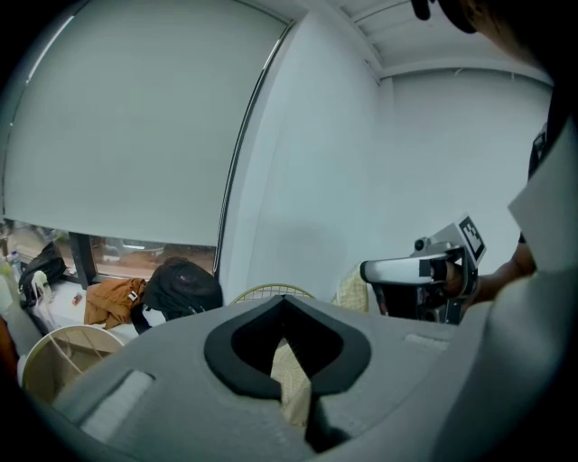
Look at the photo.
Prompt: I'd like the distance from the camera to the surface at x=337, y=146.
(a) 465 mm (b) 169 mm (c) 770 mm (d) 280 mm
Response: c

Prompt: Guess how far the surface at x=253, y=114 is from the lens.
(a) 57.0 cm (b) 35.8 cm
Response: a

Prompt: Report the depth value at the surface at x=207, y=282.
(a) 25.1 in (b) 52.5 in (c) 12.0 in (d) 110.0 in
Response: a

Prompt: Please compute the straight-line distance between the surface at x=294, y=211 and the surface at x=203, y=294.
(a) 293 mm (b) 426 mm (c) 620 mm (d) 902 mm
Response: c

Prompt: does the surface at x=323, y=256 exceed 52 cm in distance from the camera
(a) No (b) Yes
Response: b

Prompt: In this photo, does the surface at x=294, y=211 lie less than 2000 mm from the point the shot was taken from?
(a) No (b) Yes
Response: b

